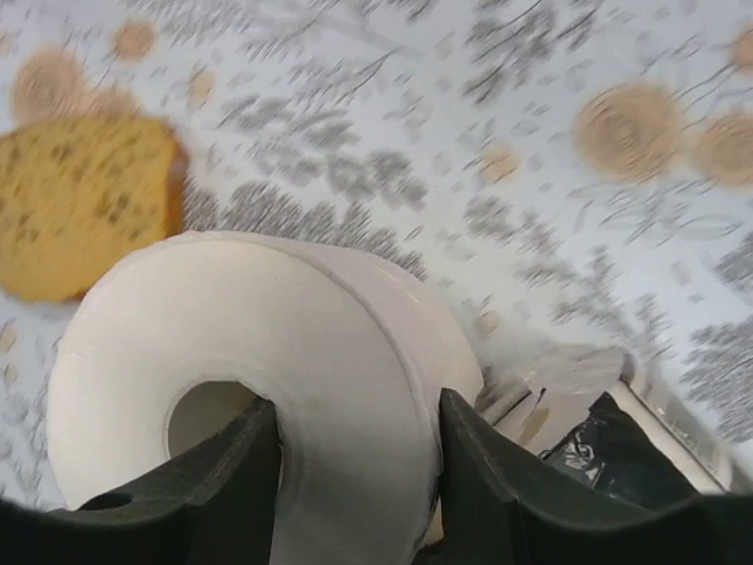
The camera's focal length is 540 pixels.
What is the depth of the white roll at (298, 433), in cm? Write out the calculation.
Physical size: about 10.5 cm
Edge pixels: (97, 283), (425, 529)
Size in the image = sqrt((425 - 97)^2 + (529 - 283)^2) = 410 px
Depth = focal length * physical size / size in the image = 540 * 10.5 / 410 = 13.8 cm
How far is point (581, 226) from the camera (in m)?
0.218
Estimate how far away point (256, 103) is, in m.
0.248
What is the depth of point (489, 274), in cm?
22.6
